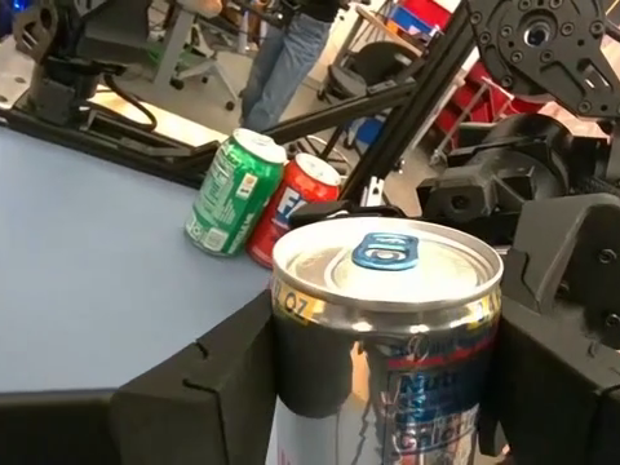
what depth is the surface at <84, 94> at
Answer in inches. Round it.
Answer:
Approximately 18 in.
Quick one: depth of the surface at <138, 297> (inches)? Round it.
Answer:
The surface at <138, 297> sits about 14 in away.
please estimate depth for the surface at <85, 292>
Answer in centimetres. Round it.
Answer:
I'd estimate 35 cm.
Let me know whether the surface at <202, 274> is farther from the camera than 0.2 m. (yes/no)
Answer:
yes
